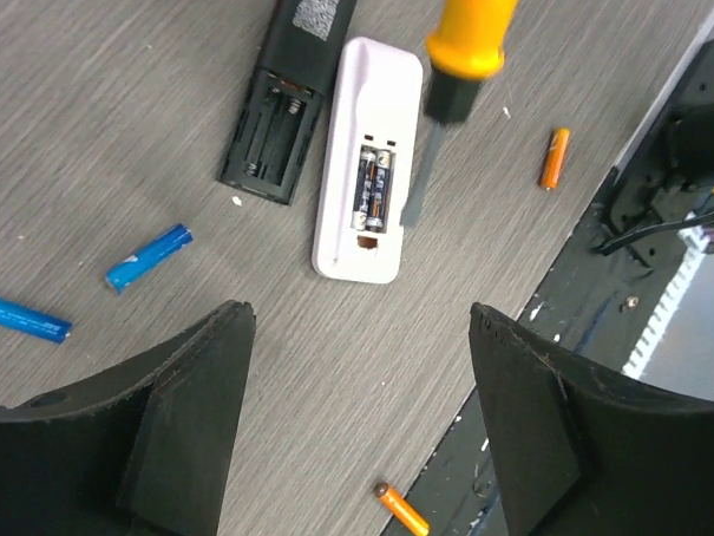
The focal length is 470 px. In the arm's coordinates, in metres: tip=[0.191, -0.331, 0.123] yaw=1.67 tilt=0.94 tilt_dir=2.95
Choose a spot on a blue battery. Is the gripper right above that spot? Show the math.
Blue battery: at (151, 254)
Going straight down, the gripper lands at: (287, 291)
Gap right in the picture ≈ -0.066 m
Gap up in the picture ≈ 0.020 m
Picture right, in the arm's axes = (cos(yaw), sin(yaw)) = (cos(1.67), sin(1.67)) = (-0.099, 0.995)
Picture up, in the arm's axes = (-sin(yaw), cos(yaw)) = (-0.995, -0.099)
Move = gap right * picture right + gap up * picture up = -0.066 * (-0.099, 0.995) + 0.020 * (-0.995, -0.099) = (-0.013, -0.068) m
New position = tip + move = (0.191, -0.331) + (-0.013, -0.068) = (0.178, -0.399) m
Length of the move = sqrt((-0.013)^2 + (-0.068)^2) = 0.069 m
Lined up (within 0.02 m)? 0.069 >= 0.02, so no
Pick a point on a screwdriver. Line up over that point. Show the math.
Screwdriver: at (466, 53)
Going straight down, the gripper lands at: (287, 291)
Gap right in the picture ≈ 0.005 m
Gap up in the picture ≈ 0.064 m
Picture right, in the arm's axes = (cos(yaw), sin(yaw)) = (cos(1.67), sin(1.67)) = (-0.099, 0.995)
Picture up, in the arm's axes = (-sin(yaw), cos(yaw)) = (-0.995, -0.099)
Move = gap right * picture right + gap up * picture up = 0.005 * (-0.099, 0.995) + 0.064 * (-0.995, -0.099) = (-0.064, -0.001) m
New position = tip + move = (0.191, -0.331) + (-0.064, -0.001) = (0.127, -0.332) m
Length of the move = sqrt((-0.064)^2 + (-0.001)^2) = 0.064 m
Lined up to begin with (within 0.02 m)? 0.064 >= 0.02, so no
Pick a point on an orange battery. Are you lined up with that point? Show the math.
Orange battery: at (557, 150)
Going straight down, the gripper lands at: (287, 291)
Gap right in the picture ≈ 0.185 m
Gap up in the picture ≈ 0.092 m
Picture right, in the arm's axes = (cos(yaw), sin(yaw)) = (cos(1.67), sin(1.67)) = (-0.099, 0.995)
Picture up, in the arm's axes = (-sin(yaw), cos(yaw)) = (-0.995, -0.099)
Move = gap right * picture right + gap up * picture up = 0.185 * (-0.099, 0.995) + 0.092 * (-0.995, -0.099) = (-0.110, 0.175) m
New position = tip + move = (0.191, -0.331) + (-0.110, 0.175) = (0.081, -0.156) m
Length of the move = sqrt((-0.110)^2 + 0.175^2) = 0.207 m
Lined up (within 0.02 m)? 0.207 >= 0.02, so no
